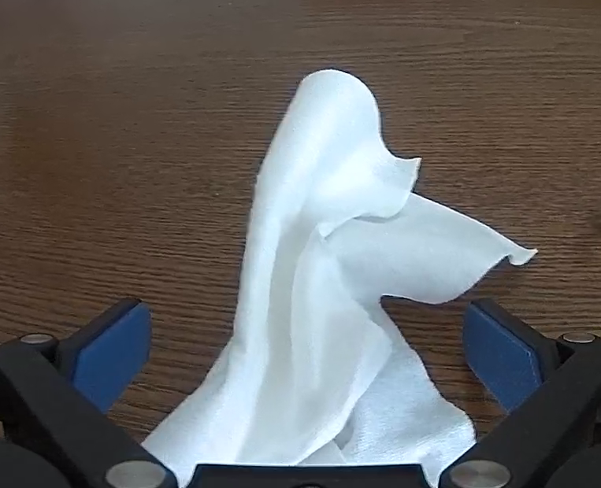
**Question:** Which is further off, the surface at (153, 30) or the surface at (68, 439)?
**Answer:** the surface at (153, 30)

**Question:** camera to the surface at (105, 262) distance pls
[cm]
**Answer:** 20.2 cm

**Question:** what is distance of the surface at (57, 265) to the camera
[cm]
**Answer:** 20.5 cm

**Question:** which is nearer, the surface at (127, 342) or the surface at (91, 183)
**Answer:** the surface at (127, 342)

**Question:** Depth reading at the surface at (302, 281)? [cm]
**Answer:** 13.9 cm

**Question:** I'd like to know the distance between the surface at (91, 183) and the surface at (105, 262). [cm]
**Answer:** 4.7 cm

**Question:** How far do you reckon the surface at (57, 265) is from the surface at (68, 439)? [cm]
**Answer:** 15.4 cm

